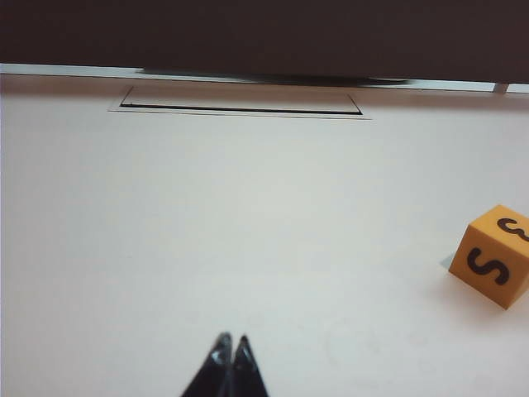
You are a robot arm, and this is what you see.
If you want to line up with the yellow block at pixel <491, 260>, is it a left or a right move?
Right!
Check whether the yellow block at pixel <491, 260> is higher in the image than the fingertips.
Yes.
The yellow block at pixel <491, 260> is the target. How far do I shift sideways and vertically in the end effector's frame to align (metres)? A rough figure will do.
Move the gripper 0.17 metres to the right and 0.10 metres down.
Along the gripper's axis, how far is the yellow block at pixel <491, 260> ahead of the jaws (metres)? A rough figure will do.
About 0.17 metres along the axis.
